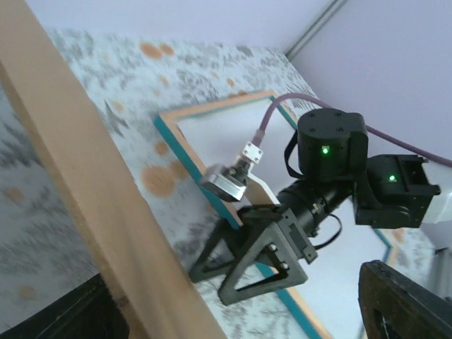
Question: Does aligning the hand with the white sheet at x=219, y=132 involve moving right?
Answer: No

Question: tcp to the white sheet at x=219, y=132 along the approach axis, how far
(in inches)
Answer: Something like 16.5 in.

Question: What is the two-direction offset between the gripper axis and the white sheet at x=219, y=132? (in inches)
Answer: The gripper should go 1.7 in to the left and 3.6 in down.

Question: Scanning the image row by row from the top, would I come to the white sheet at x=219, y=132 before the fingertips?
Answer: Yes.

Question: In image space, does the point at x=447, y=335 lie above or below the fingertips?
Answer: In the camera image, the point at x=447, y=335 is below the fingertips.

